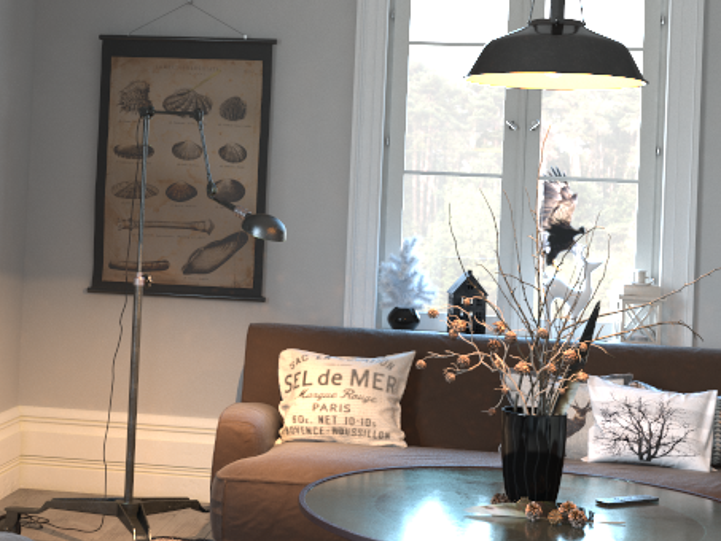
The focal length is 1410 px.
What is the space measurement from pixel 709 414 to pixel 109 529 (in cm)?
230

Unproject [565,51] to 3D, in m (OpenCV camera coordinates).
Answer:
(0.53, -0.57, 3.69)

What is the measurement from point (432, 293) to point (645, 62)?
1.32 meters

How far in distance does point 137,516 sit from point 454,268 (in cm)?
180

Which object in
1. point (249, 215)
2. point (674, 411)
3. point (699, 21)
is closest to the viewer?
point (249, 215)

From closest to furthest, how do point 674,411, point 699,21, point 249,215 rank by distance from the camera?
1. point 249,215
2. point 674,411
3. point 699,21

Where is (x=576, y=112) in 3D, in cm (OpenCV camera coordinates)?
(91, -67, 602)

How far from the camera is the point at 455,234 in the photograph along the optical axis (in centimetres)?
608

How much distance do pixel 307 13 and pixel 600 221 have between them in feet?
5.02

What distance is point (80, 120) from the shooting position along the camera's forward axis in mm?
6153

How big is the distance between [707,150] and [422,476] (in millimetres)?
2297

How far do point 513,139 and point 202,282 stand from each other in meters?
1.47

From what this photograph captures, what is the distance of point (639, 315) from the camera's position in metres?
5.83

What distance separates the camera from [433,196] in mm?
6086

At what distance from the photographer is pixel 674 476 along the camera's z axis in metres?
4.88

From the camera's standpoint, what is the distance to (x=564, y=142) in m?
6.03

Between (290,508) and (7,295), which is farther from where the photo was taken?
(7,295)

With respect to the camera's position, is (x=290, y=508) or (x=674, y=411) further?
(x=674, y=411)

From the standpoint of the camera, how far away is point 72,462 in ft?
20.3

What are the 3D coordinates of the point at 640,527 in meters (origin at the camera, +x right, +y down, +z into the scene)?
(0.73, 0.67, 3.83)

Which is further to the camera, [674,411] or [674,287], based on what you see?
[674,287]

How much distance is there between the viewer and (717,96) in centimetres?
593

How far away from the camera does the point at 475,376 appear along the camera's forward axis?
5426mm
